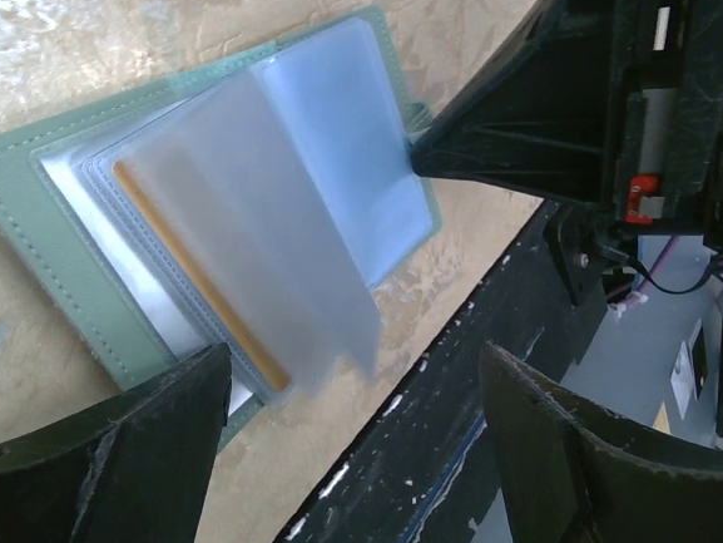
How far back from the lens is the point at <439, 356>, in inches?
Roughly 9.8 in
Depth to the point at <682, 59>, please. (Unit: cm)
Roughly 11.7 cm
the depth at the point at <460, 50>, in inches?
Roughly 9.8 in
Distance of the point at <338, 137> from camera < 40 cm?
Yes
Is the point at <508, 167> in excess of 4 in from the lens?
Yes
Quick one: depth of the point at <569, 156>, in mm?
Roughly 172 mm
